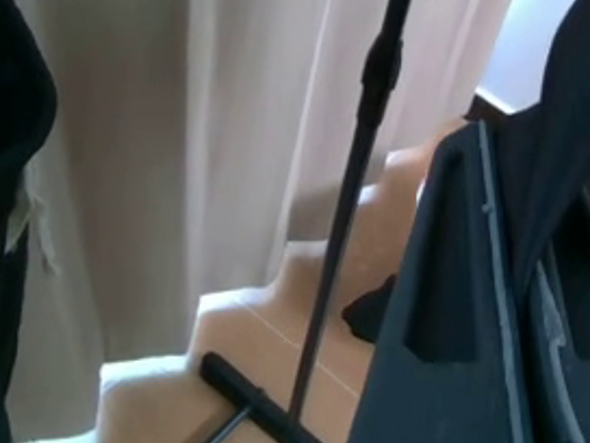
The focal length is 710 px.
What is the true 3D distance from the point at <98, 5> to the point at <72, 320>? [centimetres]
46.4 centimetres
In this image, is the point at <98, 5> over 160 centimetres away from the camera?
nope
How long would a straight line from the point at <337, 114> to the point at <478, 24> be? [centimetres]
54.6 centimetres
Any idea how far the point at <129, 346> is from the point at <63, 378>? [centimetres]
16.5 centimetres
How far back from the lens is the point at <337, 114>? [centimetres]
114.0 centimetres
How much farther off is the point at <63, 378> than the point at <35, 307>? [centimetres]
16.2 centimetres
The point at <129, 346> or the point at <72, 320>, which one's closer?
the point at <72, 320>
